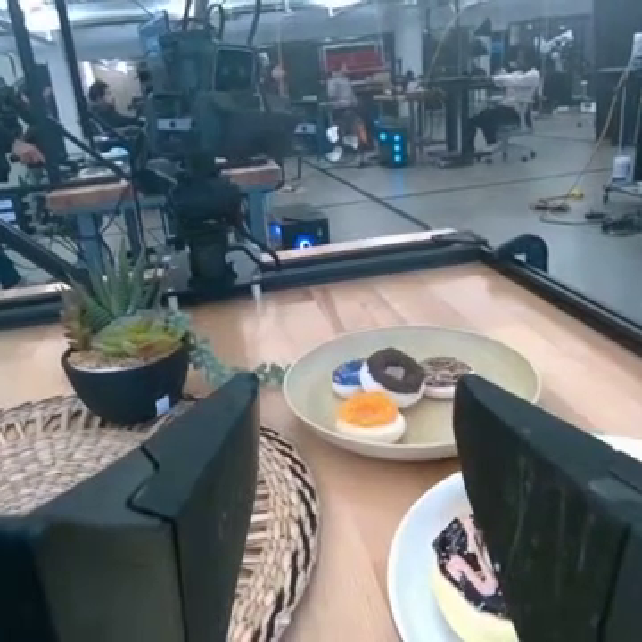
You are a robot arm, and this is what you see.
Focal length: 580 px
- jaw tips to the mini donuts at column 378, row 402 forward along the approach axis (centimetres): 28.3
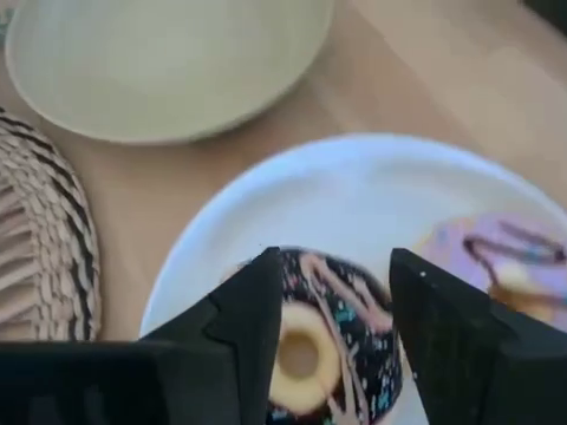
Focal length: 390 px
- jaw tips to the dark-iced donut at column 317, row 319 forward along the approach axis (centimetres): 2.5
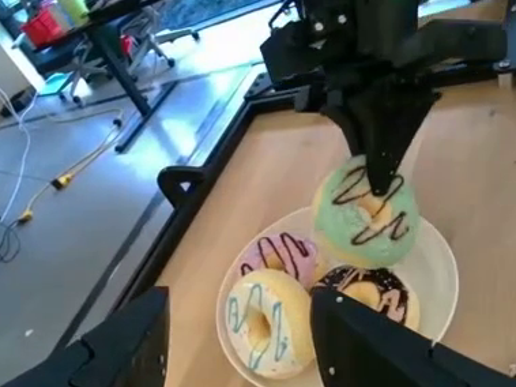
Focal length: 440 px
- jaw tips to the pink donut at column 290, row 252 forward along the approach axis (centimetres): 26.6
